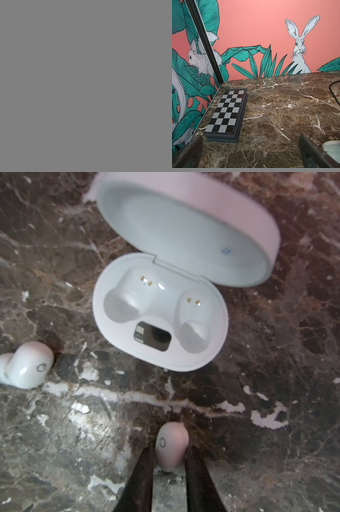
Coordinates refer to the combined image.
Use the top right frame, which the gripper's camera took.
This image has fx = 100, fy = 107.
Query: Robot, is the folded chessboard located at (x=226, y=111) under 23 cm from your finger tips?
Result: no
